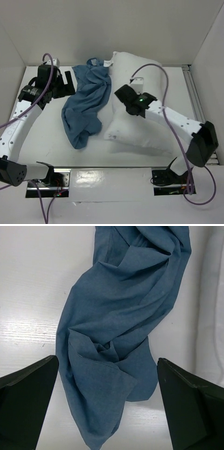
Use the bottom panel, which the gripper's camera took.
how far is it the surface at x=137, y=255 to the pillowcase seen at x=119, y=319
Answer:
The direct distance between the surface at x=137, y=255 and the pillowcase seen at x=119, y=319 works out to 125 millimetres.
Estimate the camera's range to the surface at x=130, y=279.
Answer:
The z-distance from the camera to the surface at x=130, y=279 is 389 millimetres.
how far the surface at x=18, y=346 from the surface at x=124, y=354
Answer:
Taking depth into account, the surface at x=18, y=346 and the surface at x=124, y=354 are 219 millimetres apart.
